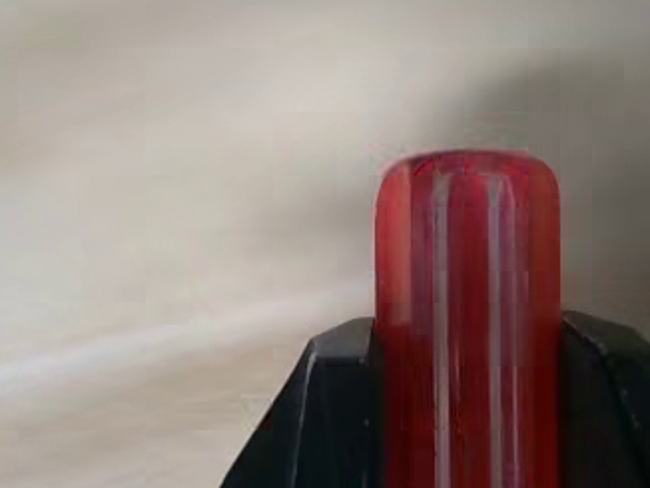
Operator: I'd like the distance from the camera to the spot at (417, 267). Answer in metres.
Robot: 0.095 metres
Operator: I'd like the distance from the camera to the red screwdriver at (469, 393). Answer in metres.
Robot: 0.090 metres
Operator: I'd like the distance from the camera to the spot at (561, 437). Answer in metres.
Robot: 0.090 metres
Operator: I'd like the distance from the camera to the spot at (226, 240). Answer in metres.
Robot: 0.155 metres
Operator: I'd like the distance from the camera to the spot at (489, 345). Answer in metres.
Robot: 0.091 metres
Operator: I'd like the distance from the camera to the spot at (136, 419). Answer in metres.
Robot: 0.151 metres
